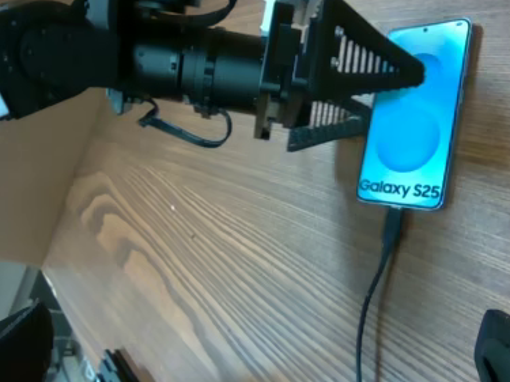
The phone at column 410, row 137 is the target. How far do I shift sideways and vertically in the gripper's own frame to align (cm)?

10.8 cm to the right, 4.6 cm down.

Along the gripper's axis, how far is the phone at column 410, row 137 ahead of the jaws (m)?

0.242 m.

